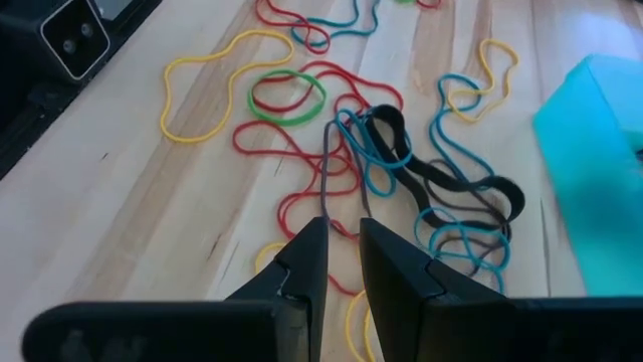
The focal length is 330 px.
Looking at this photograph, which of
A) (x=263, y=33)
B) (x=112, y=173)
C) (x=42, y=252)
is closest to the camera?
(x=42, y=252)

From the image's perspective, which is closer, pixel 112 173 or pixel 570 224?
pixel 112 173

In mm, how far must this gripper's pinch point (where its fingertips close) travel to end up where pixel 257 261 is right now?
109

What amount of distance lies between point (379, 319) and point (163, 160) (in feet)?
0.612

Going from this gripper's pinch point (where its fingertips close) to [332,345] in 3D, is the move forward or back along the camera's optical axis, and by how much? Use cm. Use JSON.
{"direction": "forward", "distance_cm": 7.9}

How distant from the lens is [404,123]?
256 millimetres

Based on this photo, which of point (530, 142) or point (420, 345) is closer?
point (420, 345)

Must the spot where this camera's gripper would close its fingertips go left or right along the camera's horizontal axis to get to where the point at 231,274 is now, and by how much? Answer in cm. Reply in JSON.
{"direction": "left", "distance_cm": 6.3}

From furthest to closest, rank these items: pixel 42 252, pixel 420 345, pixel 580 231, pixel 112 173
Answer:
pixel 580 231 → pixel 112 173 → pixel 42 252 → pixel 420 345

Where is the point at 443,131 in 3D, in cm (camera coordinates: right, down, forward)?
(10.6, -4.2, 28.0)

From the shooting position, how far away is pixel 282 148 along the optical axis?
24.2cm

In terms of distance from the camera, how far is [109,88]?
237 mm

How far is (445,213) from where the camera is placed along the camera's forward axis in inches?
9.55

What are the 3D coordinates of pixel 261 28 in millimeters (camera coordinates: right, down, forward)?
(-53, -137, 296)

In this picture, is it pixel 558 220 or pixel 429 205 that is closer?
pixel 429 205

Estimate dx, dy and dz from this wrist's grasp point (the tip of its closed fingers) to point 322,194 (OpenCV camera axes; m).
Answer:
(-0.009, -0.008, 0.120)

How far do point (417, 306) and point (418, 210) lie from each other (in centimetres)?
18.3

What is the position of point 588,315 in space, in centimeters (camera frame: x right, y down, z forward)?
(2.9, 1.5, 3.5)

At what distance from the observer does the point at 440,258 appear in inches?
8.86

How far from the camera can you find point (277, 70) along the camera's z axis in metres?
0.274

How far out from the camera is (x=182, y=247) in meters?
0.197

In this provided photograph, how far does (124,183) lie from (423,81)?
260 mm

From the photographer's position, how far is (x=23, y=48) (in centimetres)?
19.8

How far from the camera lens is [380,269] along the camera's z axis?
0.278 feet

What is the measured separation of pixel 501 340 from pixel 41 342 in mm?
53

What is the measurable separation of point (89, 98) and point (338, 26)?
0.220 meters

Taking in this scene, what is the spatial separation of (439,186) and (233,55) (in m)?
0.197
